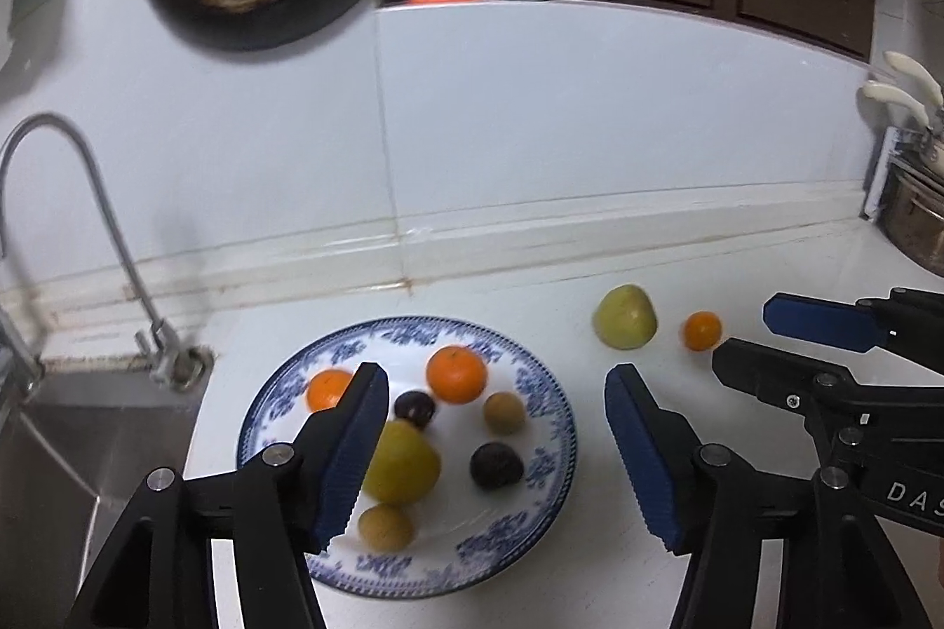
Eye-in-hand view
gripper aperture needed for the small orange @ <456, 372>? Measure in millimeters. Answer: 40 mm
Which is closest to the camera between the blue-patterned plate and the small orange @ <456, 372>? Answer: the blue-patterned plate
